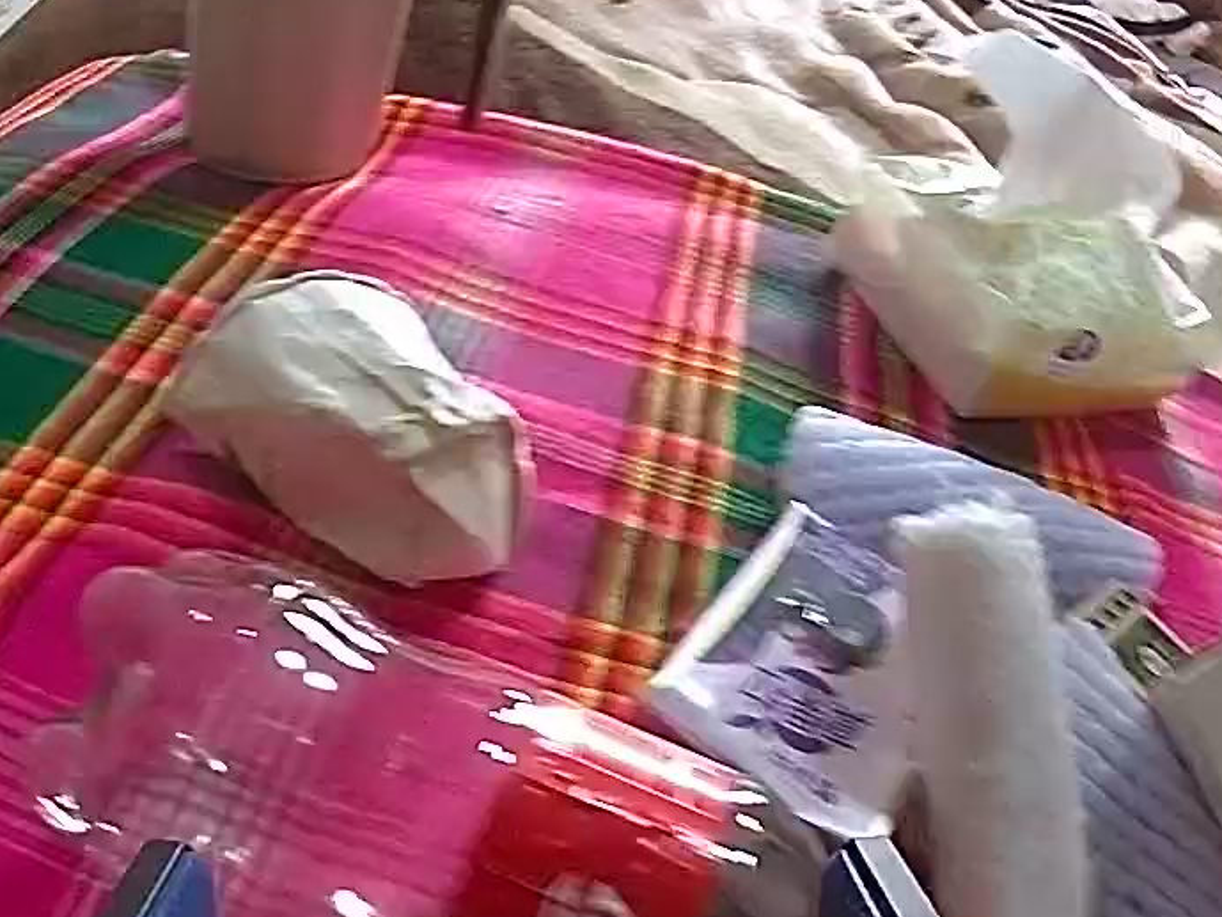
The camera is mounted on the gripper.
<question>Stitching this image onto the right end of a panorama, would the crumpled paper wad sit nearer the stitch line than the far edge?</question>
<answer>Yes.</answer>
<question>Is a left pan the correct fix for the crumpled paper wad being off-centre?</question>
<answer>Yes.</answer>
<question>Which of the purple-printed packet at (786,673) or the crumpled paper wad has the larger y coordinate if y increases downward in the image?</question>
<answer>The purple-printed packet.</answer>
